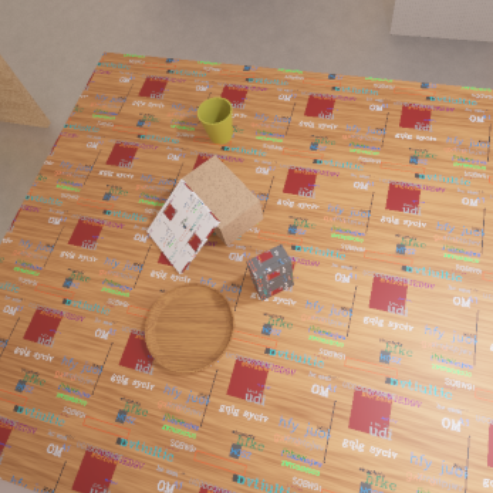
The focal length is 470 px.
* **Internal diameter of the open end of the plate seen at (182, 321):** 155 millimeters
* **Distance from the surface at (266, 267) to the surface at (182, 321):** 198 millimeters
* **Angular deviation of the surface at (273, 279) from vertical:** 0 degrees
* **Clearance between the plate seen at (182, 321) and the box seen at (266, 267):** 53 millimeters
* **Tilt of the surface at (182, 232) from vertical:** 55 degrees
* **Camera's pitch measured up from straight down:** 27 degrees
